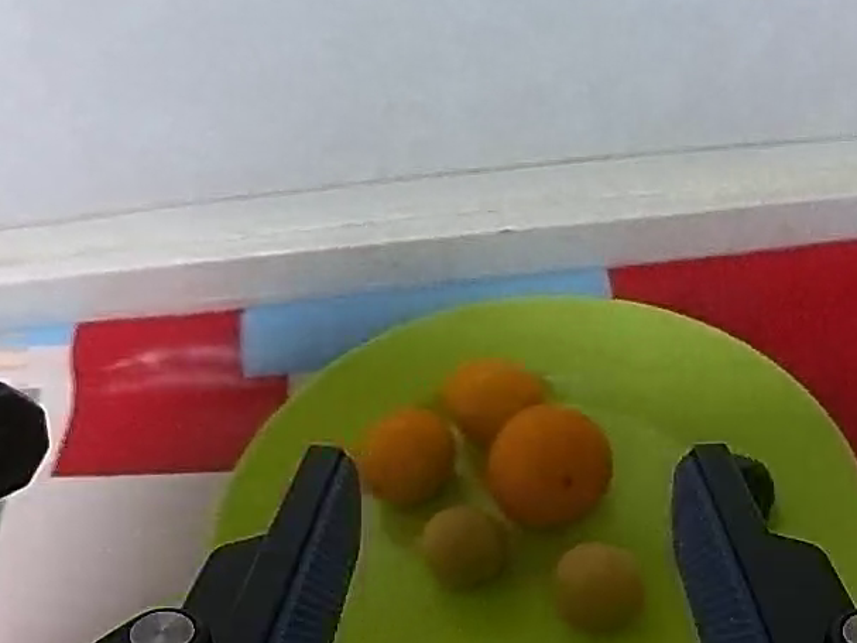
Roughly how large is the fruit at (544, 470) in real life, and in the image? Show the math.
True size ~ 4.0 cm
Endpoints: (505, 510), (594, 421)
Size in pixels = sqrt((594 - 505)**2 + (510 - 421)**2) = 126 px
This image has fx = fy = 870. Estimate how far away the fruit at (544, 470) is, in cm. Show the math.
Distance from the camera = focal length * true size / size in pixels = 870 * 4.0 / 126 = 27.6 cm
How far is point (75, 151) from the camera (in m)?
0.334
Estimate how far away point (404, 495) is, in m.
0.284
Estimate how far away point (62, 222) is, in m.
0.355
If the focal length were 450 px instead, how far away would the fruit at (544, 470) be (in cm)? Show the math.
Distance from the camera = focal length * true size / size in pixels = 450 * 4.0 / 126 = 14.3 cm
